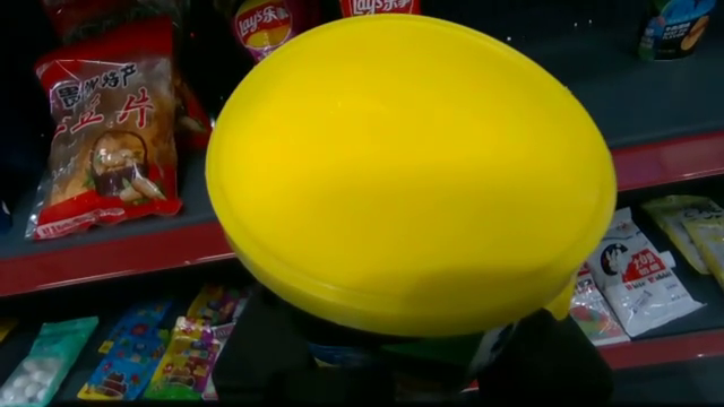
the surface at column 51, row 210 depth value - 41.3 cm
the surface at column 522, row 31 to the surface at column 129, row 20 depth separation - 7.8 cm
the surface at column 666, row 110 depth from viewpoint - 36.8 cm
the surface at column 68, row 26 depth (from camera) - 50.5 cm
the surface at column 115, row 45 distance from viewpoint - 45.4 cm
the surface at column 67, row 364 camera distance - 79.8 cm
the surface at column 129, row 20 / the surface at column 68, row 26 distance - 10.3 cm
